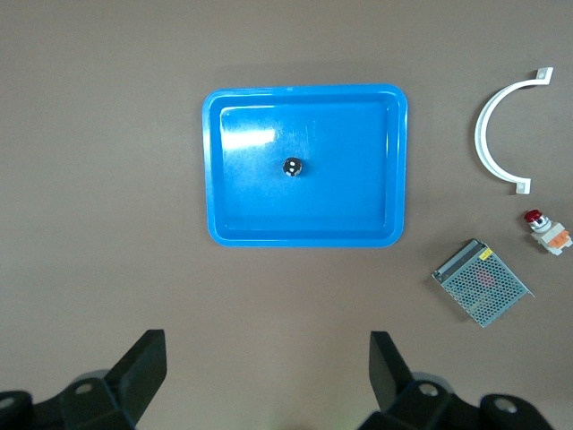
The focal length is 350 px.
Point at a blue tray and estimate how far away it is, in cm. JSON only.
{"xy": [343, 132], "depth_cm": 59.0}
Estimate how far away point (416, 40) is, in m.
0.559
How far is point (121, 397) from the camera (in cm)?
11.2
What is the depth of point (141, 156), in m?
0.622
